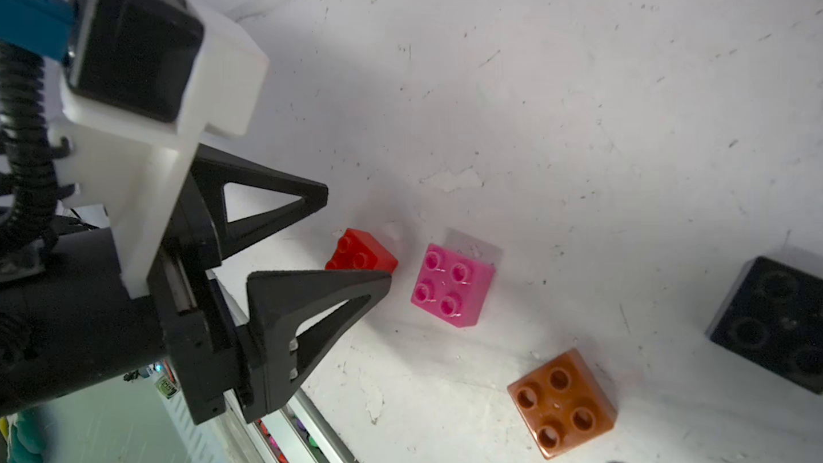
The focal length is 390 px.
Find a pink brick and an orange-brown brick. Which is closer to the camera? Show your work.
Pink brick: pixel (453, 279), depth ≈ 18.6 cm
Orange-brown brick: pixel (564, 406), depth ≈ 15.9 cm
Compare the depths: 15.9 < 18.6
Closer: orange-brown brick
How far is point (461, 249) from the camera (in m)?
0.211
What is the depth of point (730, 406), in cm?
14.6
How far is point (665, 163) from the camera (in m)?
0.163
